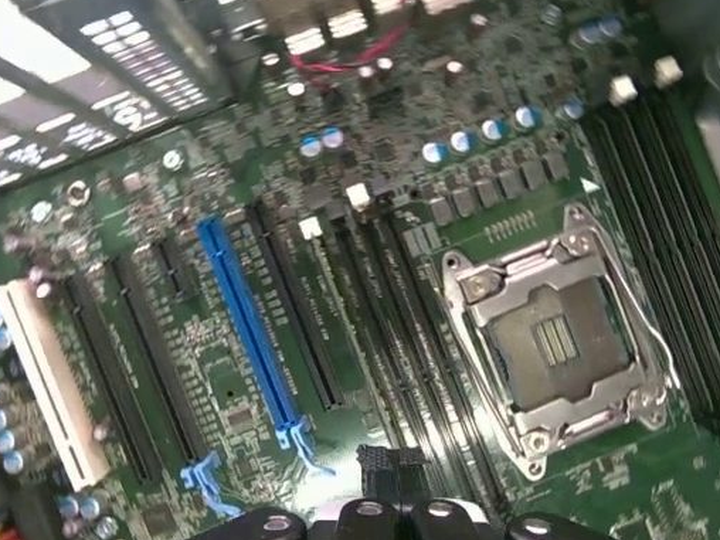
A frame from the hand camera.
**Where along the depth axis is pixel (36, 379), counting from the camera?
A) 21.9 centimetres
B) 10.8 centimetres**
A) 21.9 centimetres

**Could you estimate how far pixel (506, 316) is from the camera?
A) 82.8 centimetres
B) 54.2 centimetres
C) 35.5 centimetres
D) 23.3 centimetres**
D) 23.3 centimetres

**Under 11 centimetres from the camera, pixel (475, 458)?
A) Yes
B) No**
B) No

